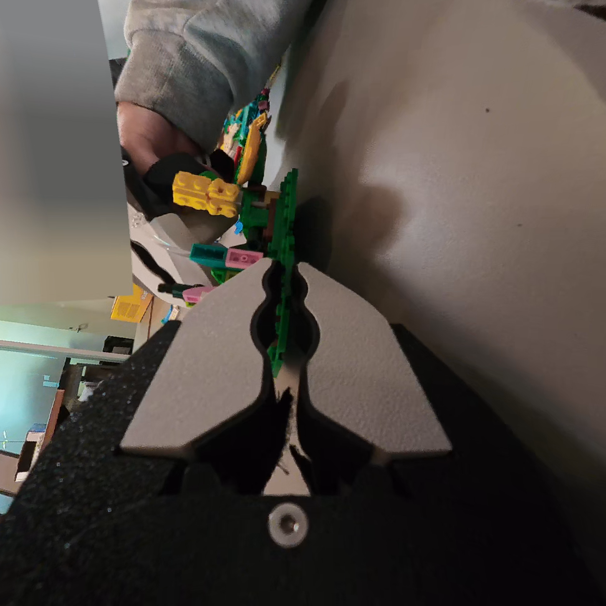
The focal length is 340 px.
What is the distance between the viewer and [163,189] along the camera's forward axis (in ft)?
0.607

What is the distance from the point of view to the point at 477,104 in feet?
0.381

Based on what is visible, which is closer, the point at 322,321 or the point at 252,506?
the point at 252,506

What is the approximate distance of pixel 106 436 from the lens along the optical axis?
6.4 centimetres

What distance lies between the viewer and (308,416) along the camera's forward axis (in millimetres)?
72

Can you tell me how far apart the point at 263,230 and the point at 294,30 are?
19.7 cm

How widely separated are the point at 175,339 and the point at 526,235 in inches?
3.89

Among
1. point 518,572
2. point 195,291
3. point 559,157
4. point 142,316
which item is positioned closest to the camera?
point 518,572

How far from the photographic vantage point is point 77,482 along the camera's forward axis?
0.057 metres

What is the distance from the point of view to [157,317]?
558 mm

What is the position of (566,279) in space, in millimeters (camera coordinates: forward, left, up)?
(85, -64, 6)

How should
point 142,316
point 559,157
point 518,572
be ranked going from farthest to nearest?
point 142,316, point 559,157, point 518,572

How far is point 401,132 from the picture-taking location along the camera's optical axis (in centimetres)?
14.5

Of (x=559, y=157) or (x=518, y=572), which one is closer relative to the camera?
(x=518, y=572)

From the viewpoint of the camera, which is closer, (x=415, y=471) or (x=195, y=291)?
(x=415, y=471)

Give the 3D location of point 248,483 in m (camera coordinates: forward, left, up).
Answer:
(0.167, 0.028, -0.088)

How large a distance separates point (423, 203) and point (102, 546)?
5.13 inches

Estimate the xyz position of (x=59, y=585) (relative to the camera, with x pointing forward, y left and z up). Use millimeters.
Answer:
(43, 32, -36)

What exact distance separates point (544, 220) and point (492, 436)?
60 mm

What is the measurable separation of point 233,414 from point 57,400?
1.908m

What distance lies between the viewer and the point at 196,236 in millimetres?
186

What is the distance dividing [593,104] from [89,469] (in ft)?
0.459

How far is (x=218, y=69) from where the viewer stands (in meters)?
0.232
